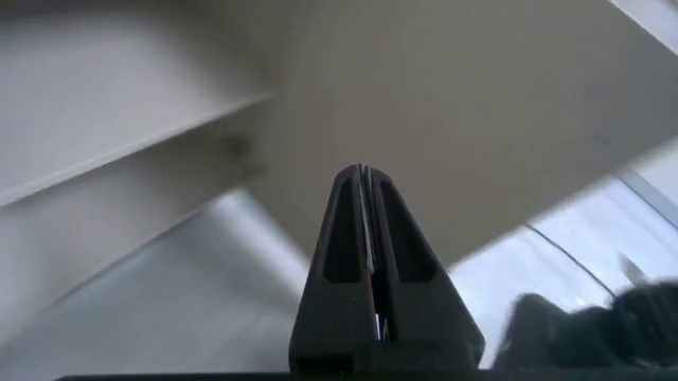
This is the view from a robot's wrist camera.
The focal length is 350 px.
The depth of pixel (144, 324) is 68.4 cm.
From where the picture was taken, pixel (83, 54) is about 43.3 cm away.
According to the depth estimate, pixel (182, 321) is 71.7 cm from the camera.
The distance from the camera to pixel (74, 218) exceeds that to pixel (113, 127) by 18.8 cm.
